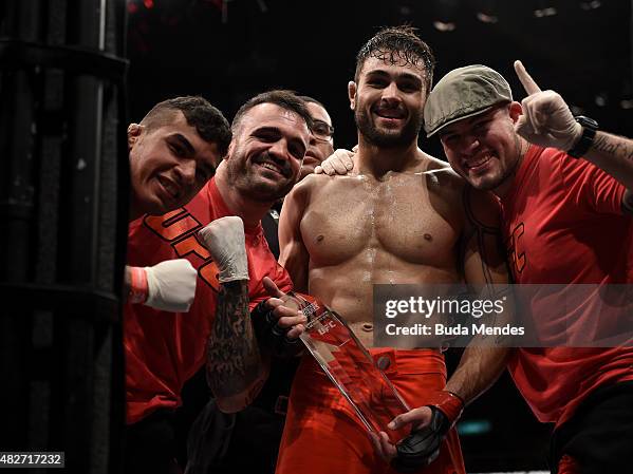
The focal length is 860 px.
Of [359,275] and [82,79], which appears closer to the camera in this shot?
[82,79]

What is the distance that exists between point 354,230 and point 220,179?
1.30 feet

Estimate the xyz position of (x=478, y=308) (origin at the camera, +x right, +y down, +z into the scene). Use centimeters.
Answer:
(39, 17, 207)

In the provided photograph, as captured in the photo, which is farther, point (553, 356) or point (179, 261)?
point (553, 356)

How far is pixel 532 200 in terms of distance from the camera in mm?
1991

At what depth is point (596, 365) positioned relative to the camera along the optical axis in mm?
1861

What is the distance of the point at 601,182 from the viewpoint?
184 centimetres

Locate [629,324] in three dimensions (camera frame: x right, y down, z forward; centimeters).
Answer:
(68, 19, 188)

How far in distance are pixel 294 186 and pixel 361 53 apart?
413mm

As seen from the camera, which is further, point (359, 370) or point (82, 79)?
point (359, 370)

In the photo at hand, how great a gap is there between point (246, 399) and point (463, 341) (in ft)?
1.80

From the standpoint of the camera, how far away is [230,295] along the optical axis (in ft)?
6.31

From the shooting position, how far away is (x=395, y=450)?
1848 mm

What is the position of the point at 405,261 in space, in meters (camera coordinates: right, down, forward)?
(0.22, 0.06, 2.17)

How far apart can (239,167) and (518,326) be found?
81cm

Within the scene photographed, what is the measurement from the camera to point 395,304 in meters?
2.11

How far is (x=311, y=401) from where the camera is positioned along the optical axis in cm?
202

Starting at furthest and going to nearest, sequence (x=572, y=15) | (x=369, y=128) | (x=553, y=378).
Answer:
(x=572, y=15) > (x=369, y=128) > (x=553, y=378)

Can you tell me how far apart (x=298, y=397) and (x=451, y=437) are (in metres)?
0.37

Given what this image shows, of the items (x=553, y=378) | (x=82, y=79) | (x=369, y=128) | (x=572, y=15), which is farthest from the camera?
(x=572, y=15)

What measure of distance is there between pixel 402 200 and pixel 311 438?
26.3 inches

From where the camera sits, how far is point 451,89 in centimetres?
207

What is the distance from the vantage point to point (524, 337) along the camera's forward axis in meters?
2.01
